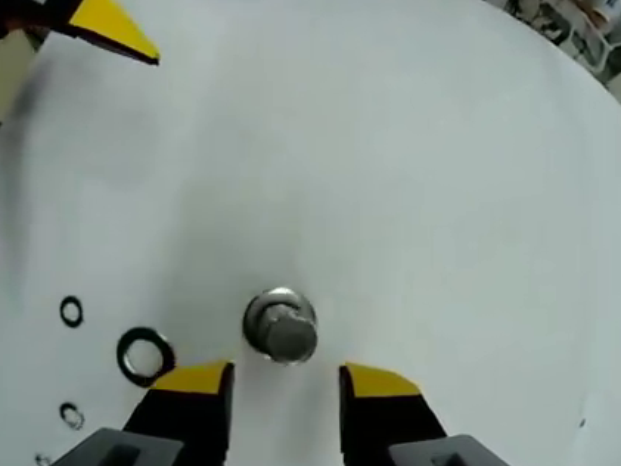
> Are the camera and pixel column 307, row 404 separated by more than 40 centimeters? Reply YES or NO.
NO
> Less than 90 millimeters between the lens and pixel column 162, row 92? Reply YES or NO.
NO
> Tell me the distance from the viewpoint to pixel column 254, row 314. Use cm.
15.1 centimeters
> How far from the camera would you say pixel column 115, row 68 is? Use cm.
17.1 centimeters
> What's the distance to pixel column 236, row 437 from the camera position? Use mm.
145 millimeters
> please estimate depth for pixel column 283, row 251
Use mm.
169 millimeters
